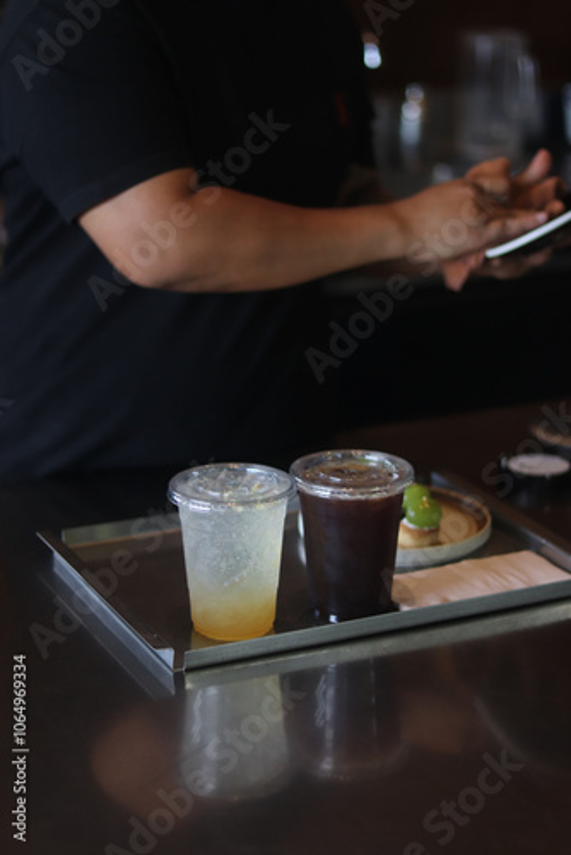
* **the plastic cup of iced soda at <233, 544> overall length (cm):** 13
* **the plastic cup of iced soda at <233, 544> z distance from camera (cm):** 147
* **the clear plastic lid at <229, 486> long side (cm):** 10
